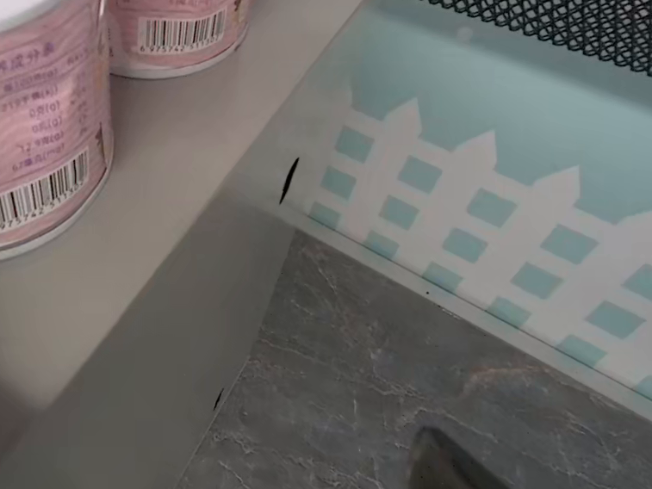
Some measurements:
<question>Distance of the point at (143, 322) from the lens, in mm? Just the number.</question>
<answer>149</answer>
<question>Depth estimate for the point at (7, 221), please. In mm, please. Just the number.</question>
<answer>120</answer>
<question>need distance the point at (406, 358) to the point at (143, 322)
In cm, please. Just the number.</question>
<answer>44.4</answer>
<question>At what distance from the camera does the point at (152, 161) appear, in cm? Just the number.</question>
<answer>15.8</answer>
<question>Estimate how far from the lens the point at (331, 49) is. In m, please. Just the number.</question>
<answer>0.217</answer>
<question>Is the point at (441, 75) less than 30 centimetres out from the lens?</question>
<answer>No.</answer>
